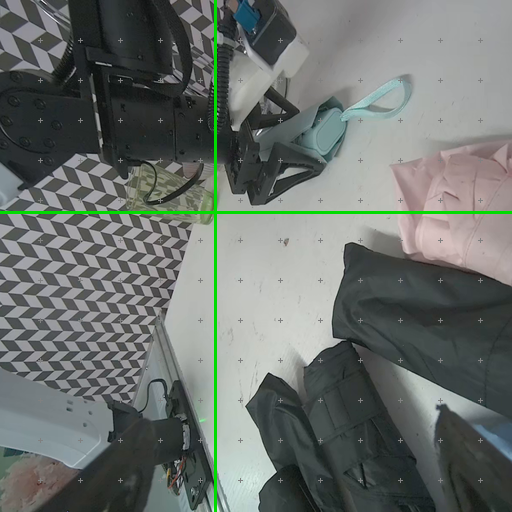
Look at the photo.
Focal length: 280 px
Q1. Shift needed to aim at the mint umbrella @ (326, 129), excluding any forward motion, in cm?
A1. 5.6 centimetres right, then 7.3 centimetres up

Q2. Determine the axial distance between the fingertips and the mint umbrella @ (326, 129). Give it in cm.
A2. Approximately 27.1 centimetres

